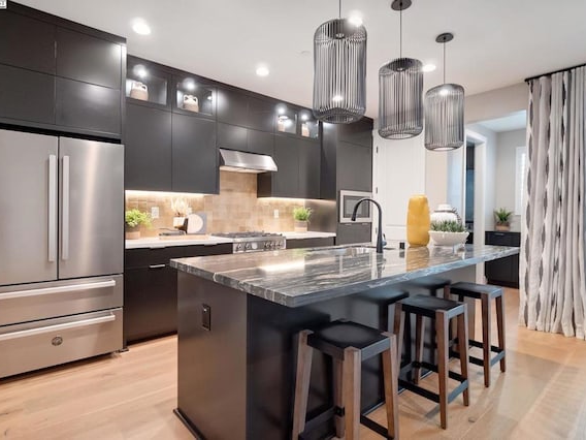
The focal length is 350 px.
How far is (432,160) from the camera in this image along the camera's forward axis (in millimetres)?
4746

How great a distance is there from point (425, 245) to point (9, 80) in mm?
3387

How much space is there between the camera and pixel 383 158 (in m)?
5.44

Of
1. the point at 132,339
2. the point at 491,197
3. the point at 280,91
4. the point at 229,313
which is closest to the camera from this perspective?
the point at 229,313

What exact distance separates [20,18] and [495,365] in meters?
4.44

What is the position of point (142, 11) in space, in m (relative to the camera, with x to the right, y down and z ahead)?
(-1.12, -1.55, 2.57)

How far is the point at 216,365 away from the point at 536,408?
1990mm

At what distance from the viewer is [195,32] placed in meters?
2.88

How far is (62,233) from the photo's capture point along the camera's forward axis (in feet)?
8.41

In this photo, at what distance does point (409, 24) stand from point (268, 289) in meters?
2.51

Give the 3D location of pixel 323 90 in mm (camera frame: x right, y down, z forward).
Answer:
(179, -768, 2068)

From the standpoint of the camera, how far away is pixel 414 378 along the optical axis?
2385 millimetres

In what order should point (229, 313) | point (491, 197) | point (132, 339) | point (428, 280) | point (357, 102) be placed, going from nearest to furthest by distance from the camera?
point (229, 313)
point (357, 102)
point (428, 280)
point (132, 339)
point (491, 197)

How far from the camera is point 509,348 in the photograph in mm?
3187

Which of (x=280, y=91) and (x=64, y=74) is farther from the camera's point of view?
(x=280, y=91)

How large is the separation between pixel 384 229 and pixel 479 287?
2.86 m

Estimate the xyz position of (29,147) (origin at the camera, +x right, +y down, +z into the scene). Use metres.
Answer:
(-1.88, -0.52, 2.44)

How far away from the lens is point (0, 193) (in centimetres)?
234

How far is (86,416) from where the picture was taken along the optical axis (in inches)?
79.4

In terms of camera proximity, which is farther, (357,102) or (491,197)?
(491,197)

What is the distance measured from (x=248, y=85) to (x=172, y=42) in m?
1.14

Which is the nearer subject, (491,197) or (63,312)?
(63,312)

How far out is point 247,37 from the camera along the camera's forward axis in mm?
2978
